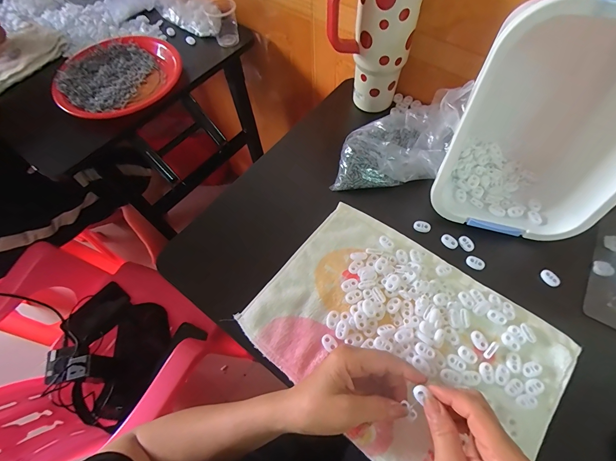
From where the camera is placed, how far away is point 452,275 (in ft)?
1.272

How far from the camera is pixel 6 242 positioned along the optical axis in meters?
0.697

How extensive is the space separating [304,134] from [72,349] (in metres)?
0.772

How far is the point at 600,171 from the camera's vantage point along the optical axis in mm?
354

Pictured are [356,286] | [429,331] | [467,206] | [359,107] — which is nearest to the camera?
[429,331]

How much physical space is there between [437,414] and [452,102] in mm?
371

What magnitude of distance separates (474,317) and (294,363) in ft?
0.729

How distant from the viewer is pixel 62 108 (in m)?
0.565

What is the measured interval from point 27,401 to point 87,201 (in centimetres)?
48.3

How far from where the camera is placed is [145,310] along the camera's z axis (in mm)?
865

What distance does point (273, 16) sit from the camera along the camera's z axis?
659 mm

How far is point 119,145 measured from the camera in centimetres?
73.9

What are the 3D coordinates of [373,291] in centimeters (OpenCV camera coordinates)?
(8.2, 7.7, 37.5)

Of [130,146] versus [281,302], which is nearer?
[281,302]

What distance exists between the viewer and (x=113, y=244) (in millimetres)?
1386

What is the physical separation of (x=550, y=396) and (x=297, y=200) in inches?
19.67

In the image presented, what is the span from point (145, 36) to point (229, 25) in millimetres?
195

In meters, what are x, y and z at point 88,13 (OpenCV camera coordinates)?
(-0.508, -0.504, 0.728)

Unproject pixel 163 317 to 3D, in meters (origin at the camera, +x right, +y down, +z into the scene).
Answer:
(-0.403, 0.246, 0.848)

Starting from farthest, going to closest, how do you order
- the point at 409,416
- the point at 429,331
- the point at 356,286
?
the point at 356,286 → the point at 429,331 → the point at 409,416

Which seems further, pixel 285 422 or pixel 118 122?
pixel 118 122

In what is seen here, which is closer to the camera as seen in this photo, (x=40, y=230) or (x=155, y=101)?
(x=155, y=101)

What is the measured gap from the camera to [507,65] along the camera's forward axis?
408 mm
